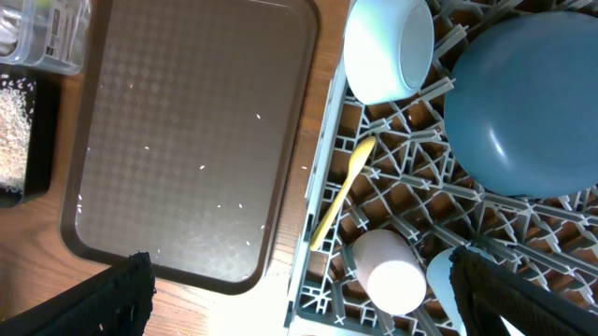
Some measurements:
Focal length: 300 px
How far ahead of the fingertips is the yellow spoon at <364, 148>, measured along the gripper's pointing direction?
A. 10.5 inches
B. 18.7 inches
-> A
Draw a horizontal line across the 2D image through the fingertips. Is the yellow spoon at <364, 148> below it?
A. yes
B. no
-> B
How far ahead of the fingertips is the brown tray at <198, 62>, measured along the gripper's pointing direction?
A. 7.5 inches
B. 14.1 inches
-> B
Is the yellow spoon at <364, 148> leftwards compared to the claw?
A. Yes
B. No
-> B
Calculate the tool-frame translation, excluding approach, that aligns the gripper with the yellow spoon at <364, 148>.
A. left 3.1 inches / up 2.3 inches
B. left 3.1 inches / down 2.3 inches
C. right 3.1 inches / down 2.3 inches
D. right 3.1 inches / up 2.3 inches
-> C
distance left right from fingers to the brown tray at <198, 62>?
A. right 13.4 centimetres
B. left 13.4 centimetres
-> B
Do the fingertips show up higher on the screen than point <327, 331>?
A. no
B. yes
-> B
